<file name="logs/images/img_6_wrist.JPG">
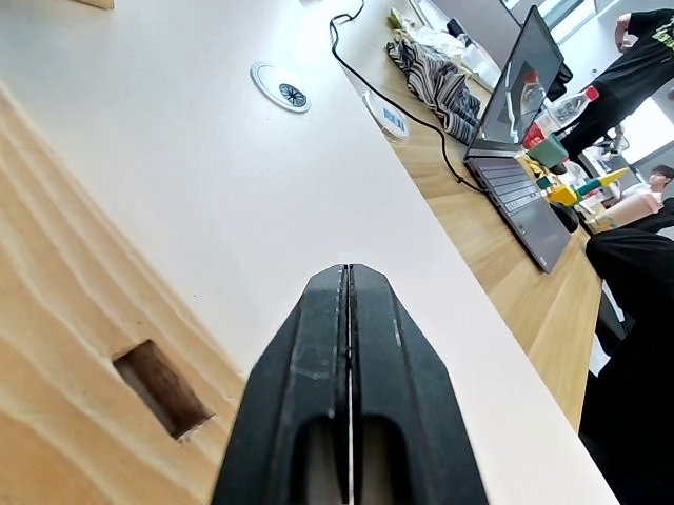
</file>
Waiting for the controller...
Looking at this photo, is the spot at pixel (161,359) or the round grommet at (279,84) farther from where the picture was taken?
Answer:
round grommet at (279,84)
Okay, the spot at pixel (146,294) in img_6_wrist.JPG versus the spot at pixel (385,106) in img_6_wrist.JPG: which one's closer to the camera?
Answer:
spot at pixel (146,294) in img_6_wrist.JPG
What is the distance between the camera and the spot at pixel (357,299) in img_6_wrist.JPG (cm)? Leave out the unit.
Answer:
7.3
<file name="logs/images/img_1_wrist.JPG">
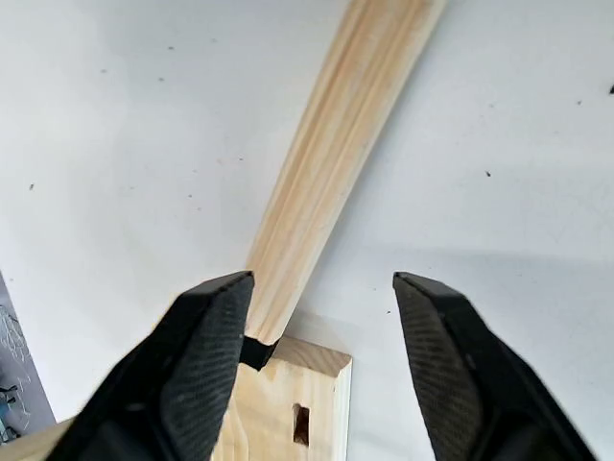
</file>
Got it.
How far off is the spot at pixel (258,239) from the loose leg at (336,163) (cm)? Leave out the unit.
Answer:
5.1
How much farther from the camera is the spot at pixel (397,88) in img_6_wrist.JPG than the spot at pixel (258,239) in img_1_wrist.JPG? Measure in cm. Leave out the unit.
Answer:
45.2
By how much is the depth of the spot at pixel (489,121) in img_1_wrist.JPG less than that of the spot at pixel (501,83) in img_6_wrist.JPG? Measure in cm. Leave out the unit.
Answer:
44.1
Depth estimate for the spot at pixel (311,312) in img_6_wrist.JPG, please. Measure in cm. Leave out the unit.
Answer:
7.0
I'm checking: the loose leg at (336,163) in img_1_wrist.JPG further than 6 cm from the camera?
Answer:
Yes.
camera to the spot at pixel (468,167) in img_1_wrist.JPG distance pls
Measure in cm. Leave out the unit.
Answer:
12.3
